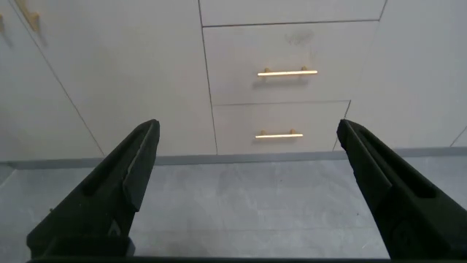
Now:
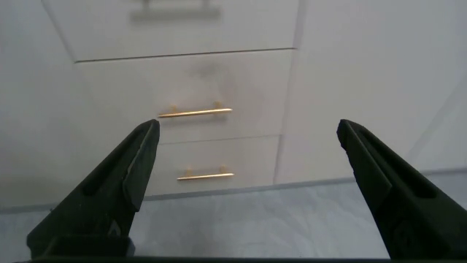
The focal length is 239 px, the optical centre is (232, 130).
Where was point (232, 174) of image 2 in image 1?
[301, 135]
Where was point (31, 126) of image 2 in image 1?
[152, 84]
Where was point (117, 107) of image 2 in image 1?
[224, 68]
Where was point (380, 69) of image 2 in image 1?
[447, 39]
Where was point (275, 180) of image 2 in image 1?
[335, 146]
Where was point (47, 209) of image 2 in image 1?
hidden
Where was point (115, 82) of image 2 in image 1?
[229, 46]
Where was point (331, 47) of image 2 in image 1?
[408, 18]
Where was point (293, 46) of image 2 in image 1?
[379, 18]
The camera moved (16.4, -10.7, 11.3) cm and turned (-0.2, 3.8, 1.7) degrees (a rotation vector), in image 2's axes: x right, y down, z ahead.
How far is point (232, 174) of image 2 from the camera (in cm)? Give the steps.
In image 1: (301, 135)
Lens distortion: small
With the camera's turn undone = (301, 135) rotated by (0.2, -3.8, -1.7) degrees = (284, 132)
Disparity in x = 284 - 232 = 52 px
Pixels from centre = 284 - 232 = 52 px
Depth = (focal length * move right - pixels from centre * move ahead) / disparity = (239 * 16.4 - 52 * 11.3) / 52 = (3919.6 - 587.6) / 52 = 3332 / 52 = 64.1 cm
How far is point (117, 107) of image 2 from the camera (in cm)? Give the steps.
In image 1: (224, 68)
Lens distortion: small
With the camera's turn undone = (224, 68) rotated by (0.2, -3.8, -1.7) degrees = (206, 67)
Disparity in x = 206 - 117 = 89 px
Pixels from centre = 206 - 232 = -26 px
Depth = (focal length * move right - pixels from centre * move ahead) / disparity = (239 * 16.4 - (-26) * 11.3) / 89 = (3919.6 - (-293.8)) / 89 = 4213.4 / 89 = 47.3 cm
